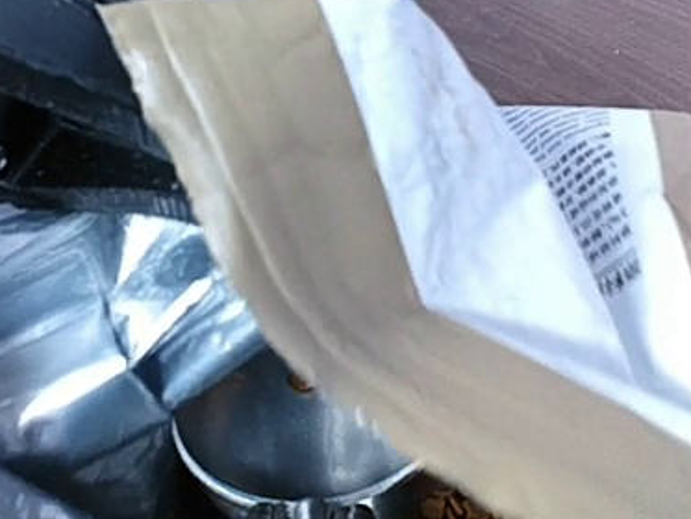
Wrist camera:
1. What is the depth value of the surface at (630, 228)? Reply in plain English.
Its depth is about 0.120 m.
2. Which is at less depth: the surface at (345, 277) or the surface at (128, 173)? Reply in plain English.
It's the surface at (345, 277).
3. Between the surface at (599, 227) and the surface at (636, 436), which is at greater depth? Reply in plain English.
The surface at (599, 227) sits farther back.
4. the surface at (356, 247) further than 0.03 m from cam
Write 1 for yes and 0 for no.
1
